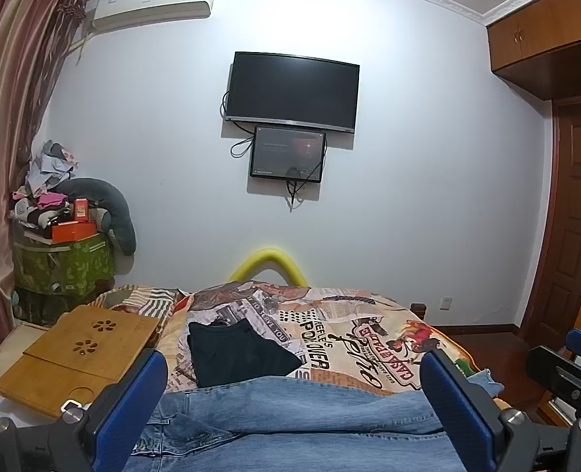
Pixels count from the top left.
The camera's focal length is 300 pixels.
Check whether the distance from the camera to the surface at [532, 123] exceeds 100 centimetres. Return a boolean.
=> True
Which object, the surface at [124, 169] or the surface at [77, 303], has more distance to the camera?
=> The surface at [124, 169].
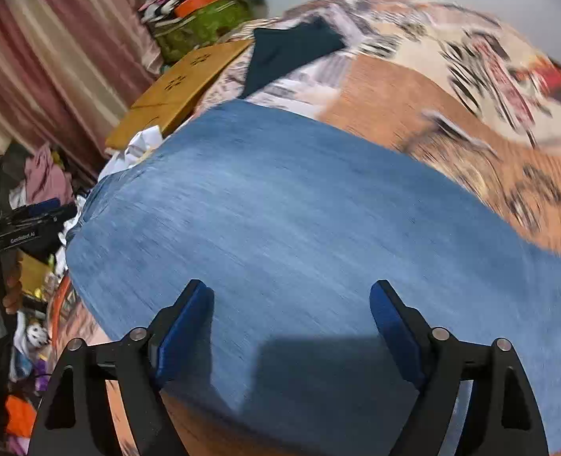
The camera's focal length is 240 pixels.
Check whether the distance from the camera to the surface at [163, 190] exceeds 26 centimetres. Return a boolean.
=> False
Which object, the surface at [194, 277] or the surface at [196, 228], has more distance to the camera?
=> The surface at [196, 228].
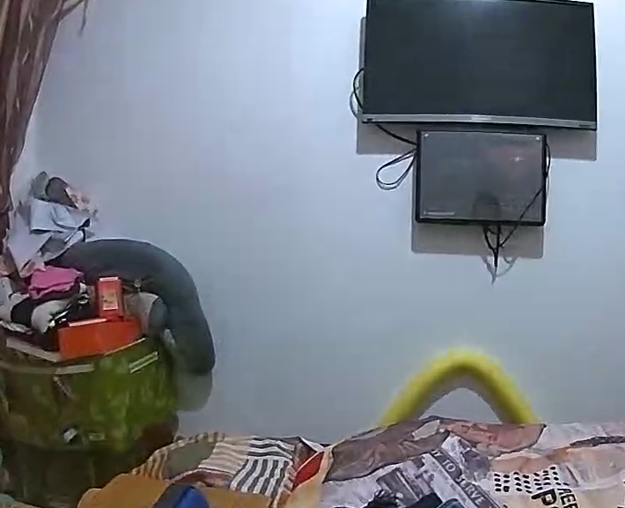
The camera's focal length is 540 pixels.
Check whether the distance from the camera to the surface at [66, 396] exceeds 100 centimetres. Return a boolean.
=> True
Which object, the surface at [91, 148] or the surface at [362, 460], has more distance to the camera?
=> The surface at [91, 148].
